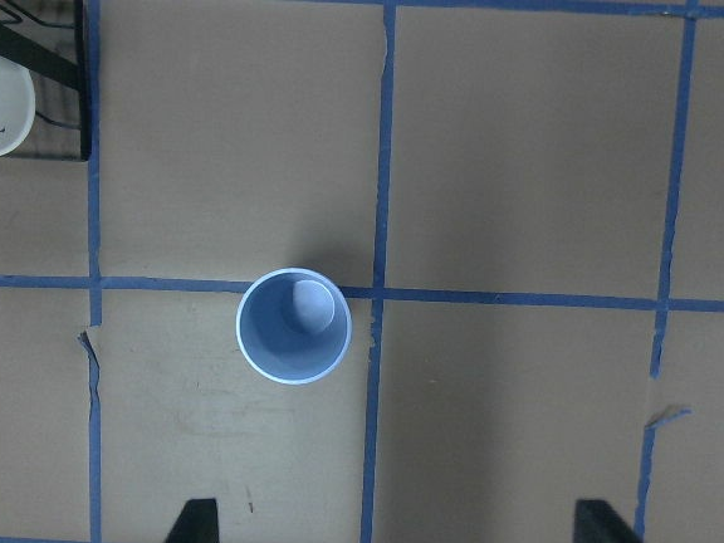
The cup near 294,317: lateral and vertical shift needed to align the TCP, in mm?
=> Needs 59 millimetres left and 8 millimetres up to point at the cup near 294,317.
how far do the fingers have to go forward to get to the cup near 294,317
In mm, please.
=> It's 340 millimetres.
